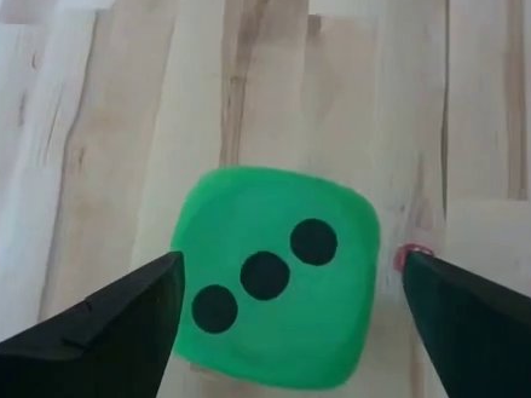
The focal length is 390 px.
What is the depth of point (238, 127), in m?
0.239
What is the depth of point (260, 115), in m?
0.239
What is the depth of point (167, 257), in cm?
10.0
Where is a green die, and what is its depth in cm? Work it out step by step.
Position in the image: (272, 280)
Edge pixels: (258, 381), (285, 171)
Size in pixels = sqrt((285 - 258)^2 + (381 - 171)^2) = 212 px
Actual size: about 7.5 cm
Distance from the camera = focal length * actual size / size in pixels = 390 * 7.5 / 212 = 13.8 cm
